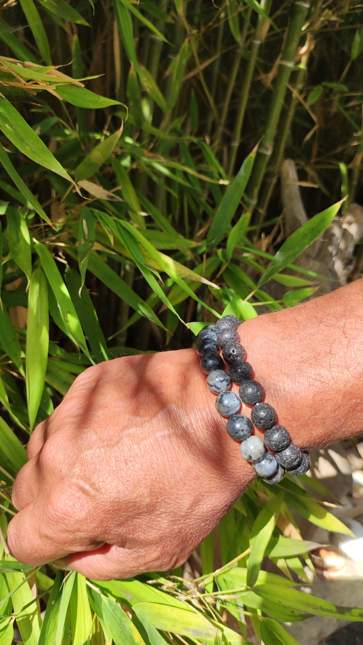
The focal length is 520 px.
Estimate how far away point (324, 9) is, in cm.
40.2
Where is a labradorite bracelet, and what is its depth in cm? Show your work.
Location: (249, 398)
Edges: (207, 326), (283, 475)
Size in the image = √((283 − 207)² + (475 − 326)²) = 167 px
True size ≈ 7.3 cm
Distance = focal length × true size / size in the image = 520 × 7.3 / 167 = 22.7 cm
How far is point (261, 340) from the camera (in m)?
0.237
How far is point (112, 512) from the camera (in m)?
0.228
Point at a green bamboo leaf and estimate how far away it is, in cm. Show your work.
Location: (36, 342)
Edges: (31, 430), (40, 268)
Size in the image = √((40 − 31)² + (430 − 268)²) = 162 px
True size ≈ 8.8 cm
Distance = focal length × true size / size in the image = 520 × 8.8 / 162 = 28.2 cm
